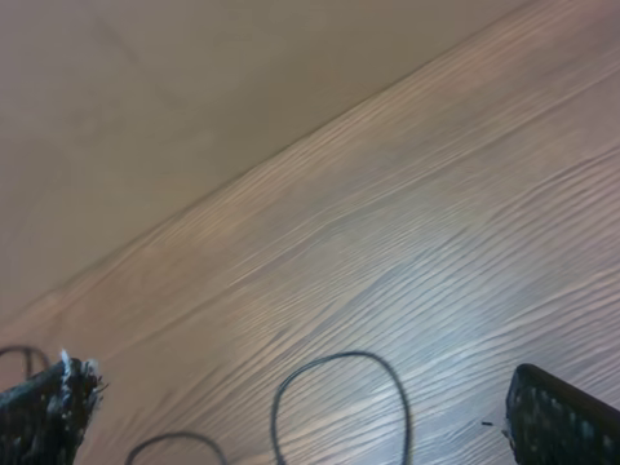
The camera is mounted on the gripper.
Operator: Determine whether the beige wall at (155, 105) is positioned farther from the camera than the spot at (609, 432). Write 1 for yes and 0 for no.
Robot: 1
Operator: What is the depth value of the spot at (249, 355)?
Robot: about 55.6cm
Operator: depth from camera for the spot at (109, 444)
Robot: about 57.2cm
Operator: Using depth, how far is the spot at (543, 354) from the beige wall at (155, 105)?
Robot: about 52.9cm
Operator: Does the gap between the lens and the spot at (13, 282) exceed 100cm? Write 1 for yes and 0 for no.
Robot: 0
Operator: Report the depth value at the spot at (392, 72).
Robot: about 62.3cm
